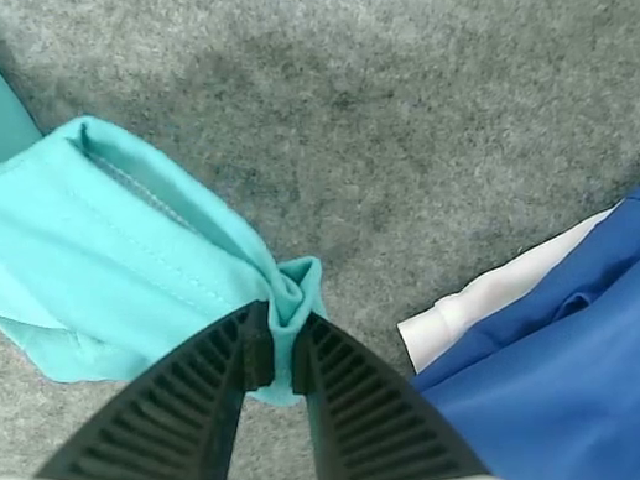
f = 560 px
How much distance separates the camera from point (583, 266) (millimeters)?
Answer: 212 millimeters
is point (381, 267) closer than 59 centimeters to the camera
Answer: yes
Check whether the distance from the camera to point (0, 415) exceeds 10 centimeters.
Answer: yes
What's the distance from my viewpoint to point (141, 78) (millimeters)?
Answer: 215 millimeters
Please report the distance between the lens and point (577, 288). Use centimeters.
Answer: 21.0 centimeters
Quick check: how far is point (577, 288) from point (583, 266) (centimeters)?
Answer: 0.9 centimeters
